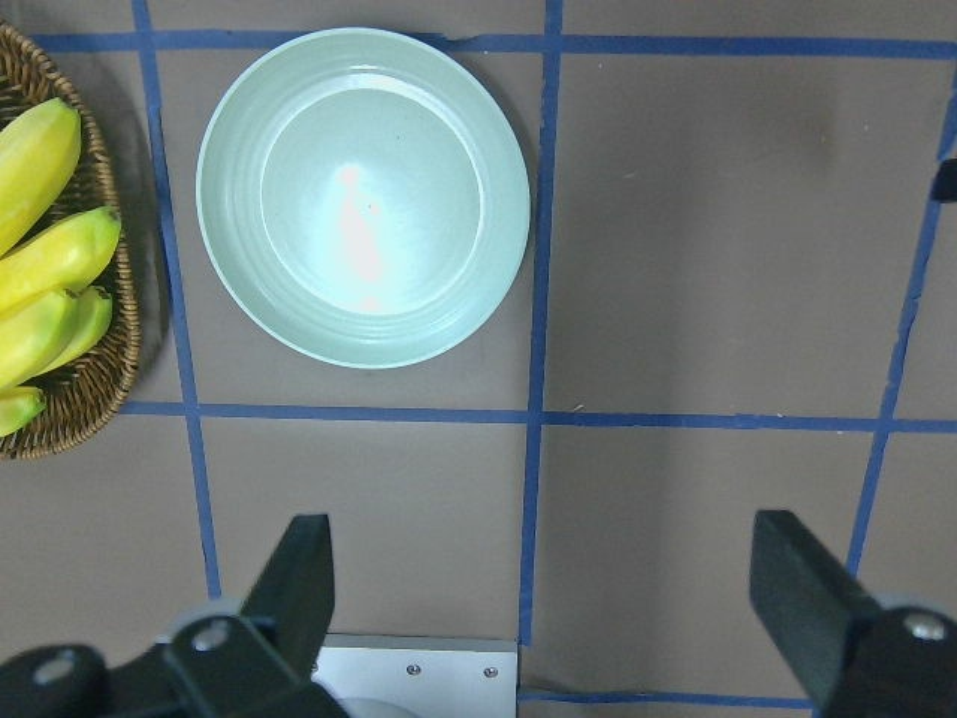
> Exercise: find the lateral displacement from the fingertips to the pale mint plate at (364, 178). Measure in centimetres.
9 cm to the left
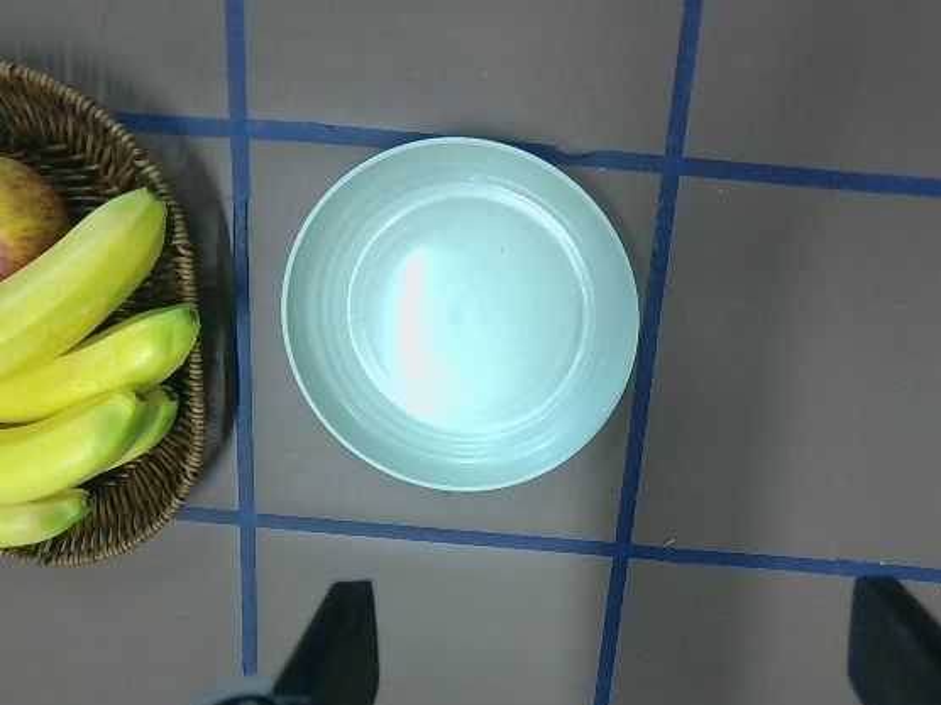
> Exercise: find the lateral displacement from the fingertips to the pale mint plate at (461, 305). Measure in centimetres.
7 cm to the left
